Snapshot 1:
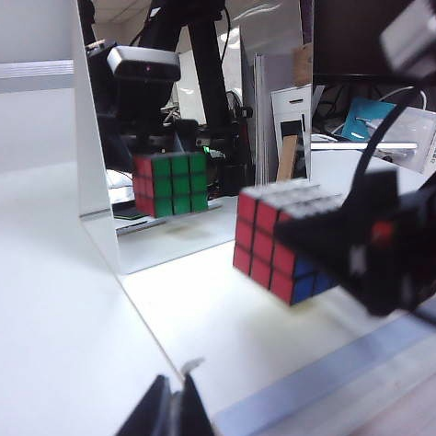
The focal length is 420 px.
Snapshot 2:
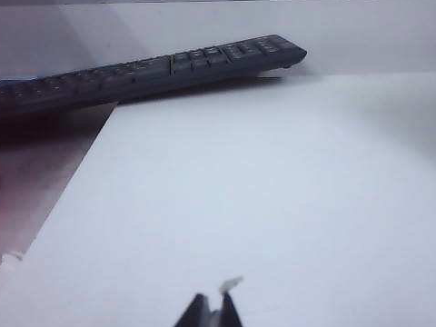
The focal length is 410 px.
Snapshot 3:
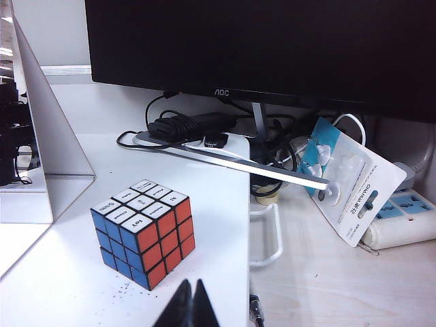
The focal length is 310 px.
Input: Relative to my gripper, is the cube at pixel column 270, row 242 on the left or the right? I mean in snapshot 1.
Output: The answer is right.
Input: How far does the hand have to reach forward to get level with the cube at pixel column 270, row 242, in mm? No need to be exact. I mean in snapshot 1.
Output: About 154 mm.
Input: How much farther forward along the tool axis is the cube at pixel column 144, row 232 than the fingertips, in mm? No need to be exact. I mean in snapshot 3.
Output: 99 mm.
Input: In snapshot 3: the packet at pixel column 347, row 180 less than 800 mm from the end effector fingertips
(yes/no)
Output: Yes.
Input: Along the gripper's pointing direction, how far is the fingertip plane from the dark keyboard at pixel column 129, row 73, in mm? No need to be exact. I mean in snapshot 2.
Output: That'd be 366 mm.
